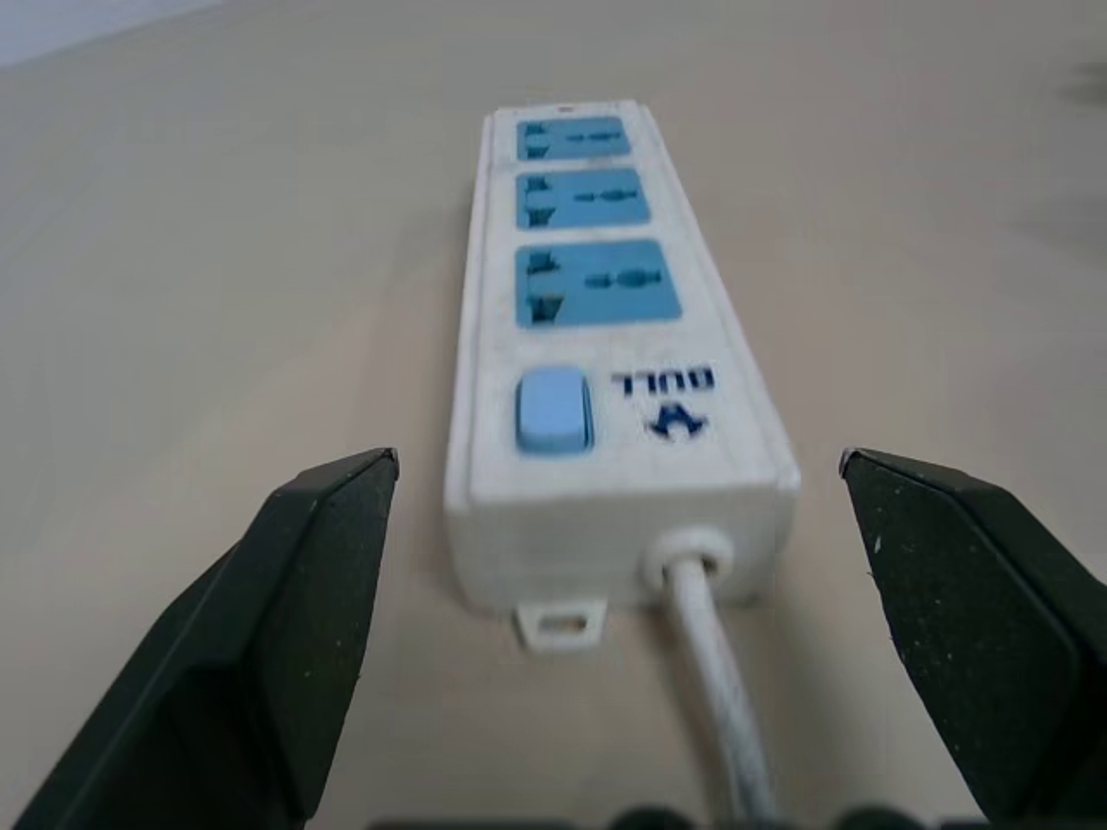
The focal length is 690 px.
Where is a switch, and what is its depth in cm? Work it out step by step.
Pixel: (554, 414)
Endpoints: (516, 411), (590, 411)
Size in the image = 590 - 516 = 74 px
Actual size ≈ 1.2 cm
Distance = focal length × actual size / size in the image = 690 × 1.2 / 74 = 11.2 cm
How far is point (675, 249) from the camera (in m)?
0.156
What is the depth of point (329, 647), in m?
0.076
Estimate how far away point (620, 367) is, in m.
0.125
